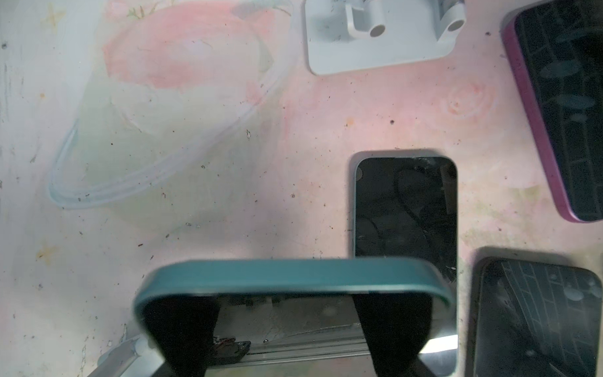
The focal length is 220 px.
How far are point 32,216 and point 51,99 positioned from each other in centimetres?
10.9

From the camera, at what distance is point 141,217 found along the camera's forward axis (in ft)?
0.63

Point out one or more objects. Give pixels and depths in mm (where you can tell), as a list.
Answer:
- white hinged stand [376,37]
- teal-cased phone [291,275]
- pale-rimmed dark phone [406,208]: 168 mm

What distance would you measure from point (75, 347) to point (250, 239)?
187 mm

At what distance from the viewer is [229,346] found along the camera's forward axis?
0.213ft

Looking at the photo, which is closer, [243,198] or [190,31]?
[243,198]

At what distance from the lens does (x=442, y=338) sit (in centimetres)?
15.6

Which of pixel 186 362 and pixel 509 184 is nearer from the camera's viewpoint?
pixel 186 362

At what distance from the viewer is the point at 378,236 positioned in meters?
0.17

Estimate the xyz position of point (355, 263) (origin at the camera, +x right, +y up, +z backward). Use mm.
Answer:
(12, -16, -48)

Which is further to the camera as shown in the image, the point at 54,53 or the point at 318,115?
the point at 54,53

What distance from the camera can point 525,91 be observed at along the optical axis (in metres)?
0.18

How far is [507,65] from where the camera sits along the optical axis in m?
0.19

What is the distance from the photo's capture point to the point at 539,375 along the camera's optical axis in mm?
146

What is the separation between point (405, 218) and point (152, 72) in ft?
0.83

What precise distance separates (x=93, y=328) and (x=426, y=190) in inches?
11.89

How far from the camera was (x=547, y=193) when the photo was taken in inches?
6.72

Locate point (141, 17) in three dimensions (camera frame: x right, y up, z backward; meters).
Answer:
(-0.154, 0.152, -0.219)
